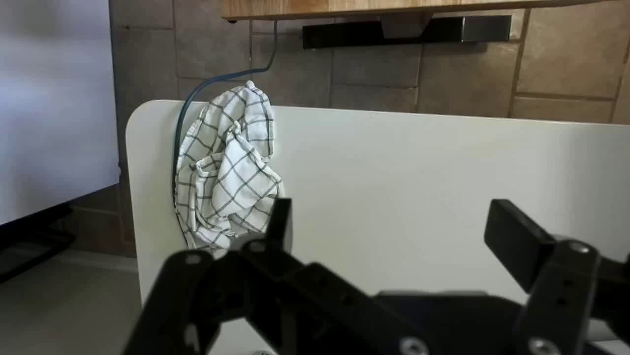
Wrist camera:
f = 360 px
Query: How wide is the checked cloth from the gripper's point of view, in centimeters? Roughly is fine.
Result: The breadth of the checked cloth is about 17 cm.
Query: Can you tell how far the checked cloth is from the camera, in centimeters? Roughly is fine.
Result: From the viewpoint of this photo, the checked cloth is 60 cm away.
